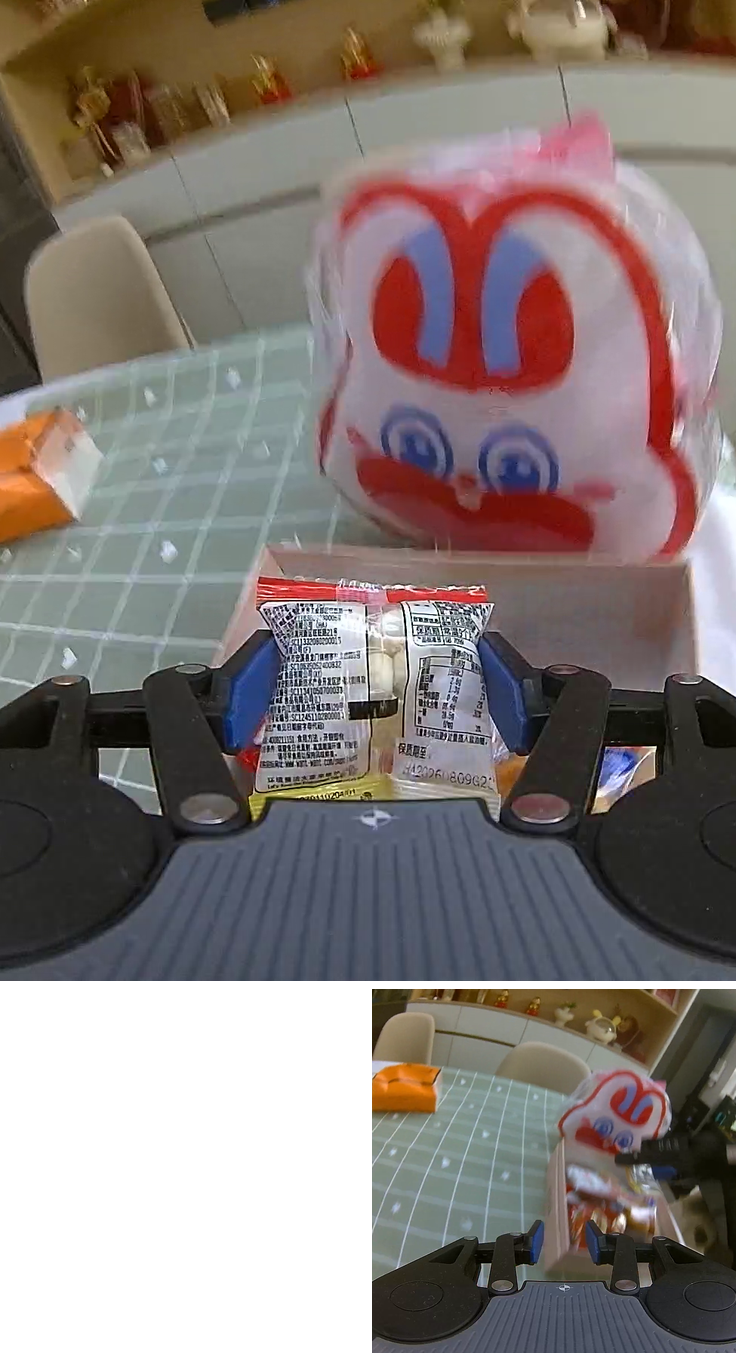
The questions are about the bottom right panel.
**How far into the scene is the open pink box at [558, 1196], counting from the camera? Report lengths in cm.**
Roughly 26.3 cm

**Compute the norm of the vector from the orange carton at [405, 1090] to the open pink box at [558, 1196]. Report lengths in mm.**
Roughly 349 mm

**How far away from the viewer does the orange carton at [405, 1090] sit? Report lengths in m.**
Roughly 0.305 m

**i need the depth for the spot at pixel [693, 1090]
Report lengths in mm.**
Roughly 2398 mm

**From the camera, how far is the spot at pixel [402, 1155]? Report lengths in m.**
Roughly 0.271 m

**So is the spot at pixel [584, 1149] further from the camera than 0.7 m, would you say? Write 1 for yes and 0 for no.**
0

